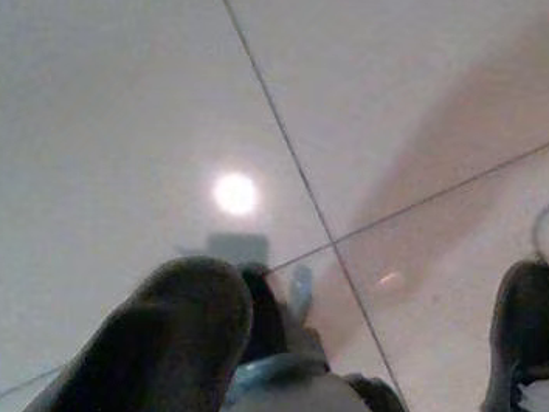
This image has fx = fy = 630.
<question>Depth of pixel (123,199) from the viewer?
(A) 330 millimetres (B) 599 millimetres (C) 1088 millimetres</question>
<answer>(B) 599 millimetres</answer>
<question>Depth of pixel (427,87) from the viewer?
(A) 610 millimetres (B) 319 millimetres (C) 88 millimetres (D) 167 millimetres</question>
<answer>(A) 610 millimetres</answer>
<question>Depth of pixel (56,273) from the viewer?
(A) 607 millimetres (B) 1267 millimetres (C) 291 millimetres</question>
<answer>(A) 607 millimetres</answer>
